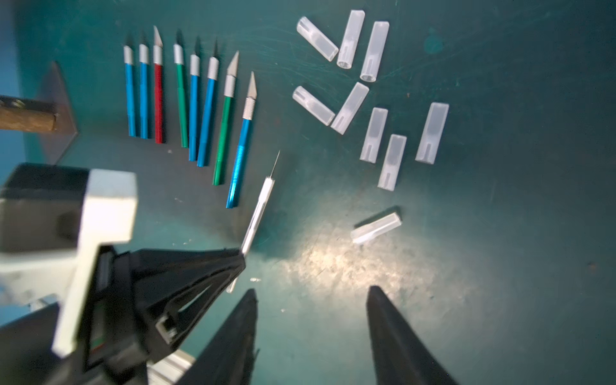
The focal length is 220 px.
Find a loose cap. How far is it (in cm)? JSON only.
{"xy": [376, 228], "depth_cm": 18.5}
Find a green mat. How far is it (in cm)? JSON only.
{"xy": [500, 233], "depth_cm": 15.1}
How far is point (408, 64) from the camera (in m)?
0.167
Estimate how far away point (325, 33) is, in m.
0.191
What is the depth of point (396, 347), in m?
0.068
